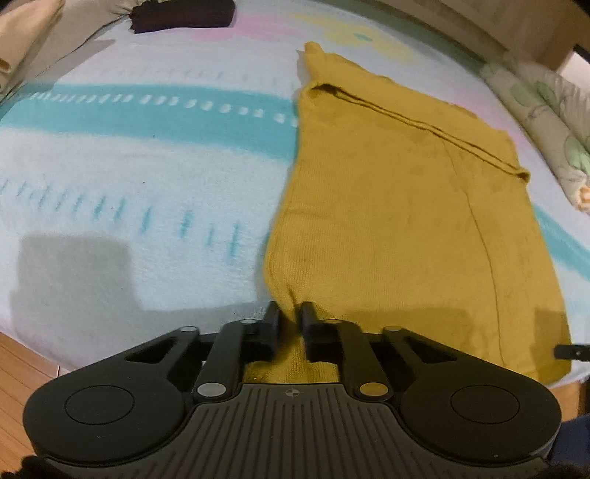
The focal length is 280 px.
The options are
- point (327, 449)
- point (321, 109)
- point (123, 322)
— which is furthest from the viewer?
point (321, 109)

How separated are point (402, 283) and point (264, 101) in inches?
8.20

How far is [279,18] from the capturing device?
43.1 centimetres

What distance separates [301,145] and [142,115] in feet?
0.479

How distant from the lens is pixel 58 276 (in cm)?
12.0

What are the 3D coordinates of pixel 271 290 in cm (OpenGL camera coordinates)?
(-1.1, -2.0, -14.4)

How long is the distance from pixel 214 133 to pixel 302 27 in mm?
433

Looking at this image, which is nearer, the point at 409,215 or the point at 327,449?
the point at 327,449

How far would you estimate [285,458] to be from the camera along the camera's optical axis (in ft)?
0.137

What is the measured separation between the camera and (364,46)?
45.1cm

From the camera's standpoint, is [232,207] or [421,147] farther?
[421,147]

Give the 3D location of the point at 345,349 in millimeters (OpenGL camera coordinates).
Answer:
(16, -31, -83)

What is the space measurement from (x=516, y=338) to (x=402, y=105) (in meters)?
0.310

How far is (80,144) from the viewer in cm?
16.8

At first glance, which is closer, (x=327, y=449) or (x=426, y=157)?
(x=327, y=449)

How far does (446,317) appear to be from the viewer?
170 mm

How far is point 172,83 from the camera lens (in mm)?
233

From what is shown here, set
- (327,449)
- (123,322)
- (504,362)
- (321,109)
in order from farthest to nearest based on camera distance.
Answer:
(321,109), (504,362), (123,322), (327,449)

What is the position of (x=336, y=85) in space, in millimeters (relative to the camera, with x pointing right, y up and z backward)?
(49, 189, -272)

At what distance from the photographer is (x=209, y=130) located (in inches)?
8.06

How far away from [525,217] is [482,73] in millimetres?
798

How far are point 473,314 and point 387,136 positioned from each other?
0.630 feet

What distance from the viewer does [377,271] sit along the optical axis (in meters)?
0.173
